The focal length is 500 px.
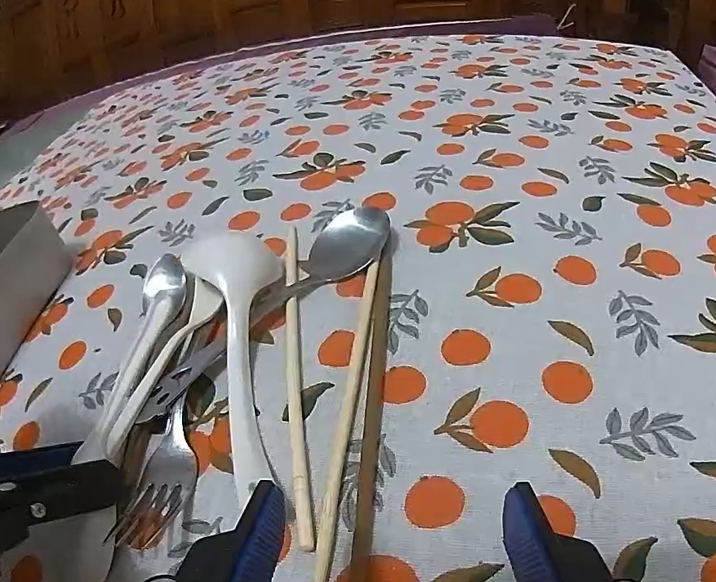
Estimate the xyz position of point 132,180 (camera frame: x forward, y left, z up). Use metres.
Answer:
(0.422, 0.205, 0.106)

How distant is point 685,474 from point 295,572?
0.478 feet

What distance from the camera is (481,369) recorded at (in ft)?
0.657

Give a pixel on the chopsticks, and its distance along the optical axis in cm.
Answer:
(348, 408), 19.5 cm

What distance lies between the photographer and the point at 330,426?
0.193 metres

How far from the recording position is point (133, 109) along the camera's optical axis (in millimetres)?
626

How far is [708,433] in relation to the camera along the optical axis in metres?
0.156

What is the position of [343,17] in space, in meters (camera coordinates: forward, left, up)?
(1.175, 0.049, 0.718)

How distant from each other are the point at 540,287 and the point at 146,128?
1.618ft

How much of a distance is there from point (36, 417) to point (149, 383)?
0.295 feet

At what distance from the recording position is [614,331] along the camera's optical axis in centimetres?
20.2

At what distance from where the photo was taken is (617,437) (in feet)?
0.539

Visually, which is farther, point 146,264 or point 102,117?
point 102,117

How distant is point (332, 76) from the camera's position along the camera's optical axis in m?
0.524

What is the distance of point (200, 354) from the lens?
0.225 meters

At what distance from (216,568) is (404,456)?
111 millimetres

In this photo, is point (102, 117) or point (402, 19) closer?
point (102, 117)

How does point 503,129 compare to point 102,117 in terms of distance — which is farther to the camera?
point 102,117
